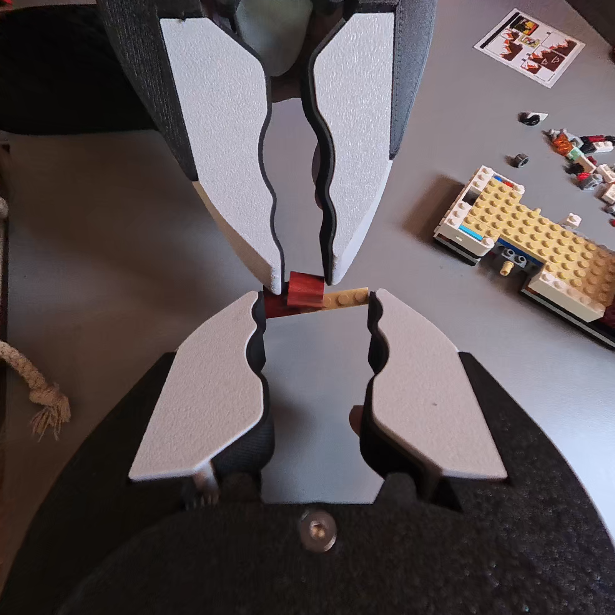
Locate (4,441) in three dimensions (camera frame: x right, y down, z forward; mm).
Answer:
(-151, 67, 159)

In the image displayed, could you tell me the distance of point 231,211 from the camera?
0.367 feet

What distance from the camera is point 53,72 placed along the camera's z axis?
0.748 ft

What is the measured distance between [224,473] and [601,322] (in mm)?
232

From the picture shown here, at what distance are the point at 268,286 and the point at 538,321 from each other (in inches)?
6.89

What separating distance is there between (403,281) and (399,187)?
79 millimetres

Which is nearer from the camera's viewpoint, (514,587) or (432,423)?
(514,587)

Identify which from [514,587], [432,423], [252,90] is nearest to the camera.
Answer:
[514,587]

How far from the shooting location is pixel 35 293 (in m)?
0.18

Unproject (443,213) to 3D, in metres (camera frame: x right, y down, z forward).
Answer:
(0.100, -0.067, 0.222)

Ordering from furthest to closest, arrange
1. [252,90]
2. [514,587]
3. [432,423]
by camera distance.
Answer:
[252,90], [432,423], [514,587]

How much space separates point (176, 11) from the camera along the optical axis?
87mm

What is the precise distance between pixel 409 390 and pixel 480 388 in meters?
0.02

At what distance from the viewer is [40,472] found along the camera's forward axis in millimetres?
149

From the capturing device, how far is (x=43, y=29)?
0.24m

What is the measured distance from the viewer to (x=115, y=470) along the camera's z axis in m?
0.06

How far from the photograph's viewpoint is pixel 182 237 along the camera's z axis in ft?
0.67

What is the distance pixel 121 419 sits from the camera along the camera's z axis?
0.07m

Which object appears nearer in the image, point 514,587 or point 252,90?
point 514,587

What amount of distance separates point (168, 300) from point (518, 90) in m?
0.35

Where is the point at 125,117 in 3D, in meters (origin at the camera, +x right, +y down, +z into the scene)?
(-0.129, -0.136, 0.231)

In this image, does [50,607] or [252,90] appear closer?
[50,607]

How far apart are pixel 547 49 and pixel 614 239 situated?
23.0cm
